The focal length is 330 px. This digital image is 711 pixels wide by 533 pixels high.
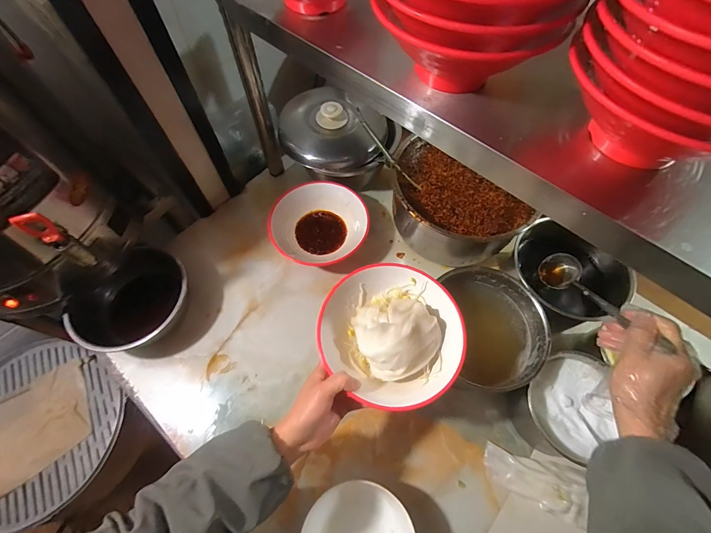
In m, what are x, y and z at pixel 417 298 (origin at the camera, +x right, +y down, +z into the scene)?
(0.095, 0.048, 0.510)

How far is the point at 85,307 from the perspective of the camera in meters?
0.60

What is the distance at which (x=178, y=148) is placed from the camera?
0.61m

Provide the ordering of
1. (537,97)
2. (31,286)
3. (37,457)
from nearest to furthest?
(537,97)
(31,286)
(37,457)

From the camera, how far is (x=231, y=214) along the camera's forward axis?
2.570 feet

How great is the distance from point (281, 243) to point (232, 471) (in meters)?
0.41

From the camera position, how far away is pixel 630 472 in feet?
1.07

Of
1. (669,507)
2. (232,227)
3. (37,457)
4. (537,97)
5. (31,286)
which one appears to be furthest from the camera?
(37,457)

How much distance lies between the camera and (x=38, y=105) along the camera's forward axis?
51.2cm

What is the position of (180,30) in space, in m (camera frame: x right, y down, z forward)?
(-0.389, -0.528, 0.727)

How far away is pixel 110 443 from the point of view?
0.84 m

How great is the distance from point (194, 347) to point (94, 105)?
1.589ft

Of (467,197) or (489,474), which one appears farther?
(467,197)

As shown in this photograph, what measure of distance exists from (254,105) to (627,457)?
0.77 m

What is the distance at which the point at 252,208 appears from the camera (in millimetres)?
793

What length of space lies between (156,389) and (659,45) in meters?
0.80

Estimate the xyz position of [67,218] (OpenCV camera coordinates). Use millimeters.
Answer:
(-435, -73, 497)

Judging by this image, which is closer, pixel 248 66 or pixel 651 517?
pixel 651 517

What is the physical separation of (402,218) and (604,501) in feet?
1.64

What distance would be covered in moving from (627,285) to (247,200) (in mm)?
795

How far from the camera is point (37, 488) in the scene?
0.82 meters

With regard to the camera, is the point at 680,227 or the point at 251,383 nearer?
the point at 680,227

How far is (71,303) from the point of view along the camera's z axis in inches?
22.65
